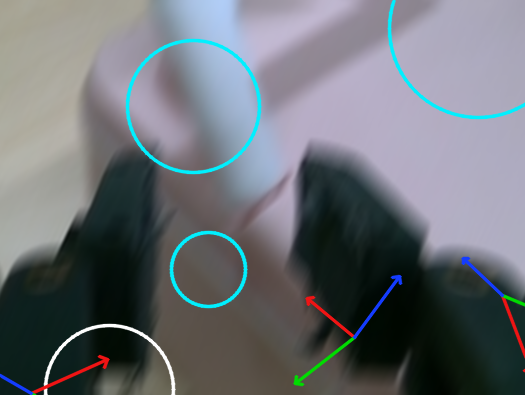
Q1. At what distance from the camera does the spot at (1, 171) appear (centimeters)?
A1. Approximately 28.4 cm.

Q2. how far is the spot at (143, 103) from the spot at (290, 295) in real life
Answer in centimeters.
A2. Approximately 7.9 cm.

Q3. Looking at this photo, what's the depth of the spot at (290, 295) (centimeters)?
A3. Approximately 15.2 cm.

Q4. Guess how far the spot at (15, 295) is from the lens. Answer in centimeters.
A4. Approximately 6.3 cm.

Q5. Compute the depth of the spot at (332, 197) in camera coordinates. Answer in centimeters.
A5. Approximately 8.5 cm.

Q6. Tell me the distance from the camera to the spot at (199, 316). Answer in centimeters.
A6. Approximately 19.4 cm.

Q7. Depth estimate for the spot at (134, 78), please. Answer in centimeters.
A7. Approximately 17.4 cm.

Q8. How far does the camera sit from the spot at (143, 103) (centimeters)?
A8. Approximately 16.9 cm.

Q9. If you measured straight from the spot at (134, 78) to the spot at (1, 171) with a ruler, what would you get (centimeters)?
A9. Approximately 15.9 cm.

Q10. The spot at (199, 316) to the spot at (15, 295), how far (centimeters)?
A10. Approximately 13.6 cm.

